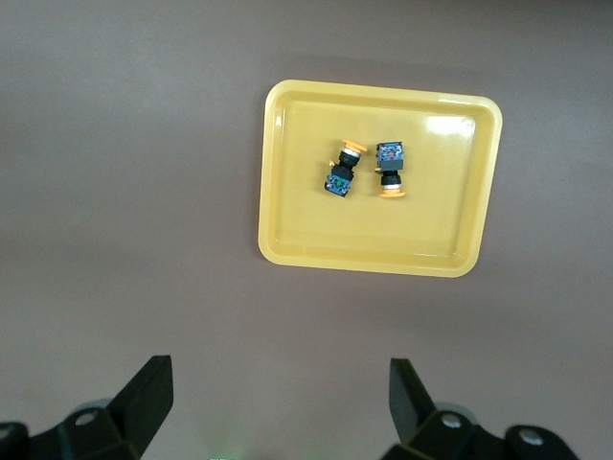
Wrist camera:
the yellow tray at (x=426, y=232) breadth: 331 mm.
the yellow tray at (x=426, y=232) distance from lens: 578 mm.
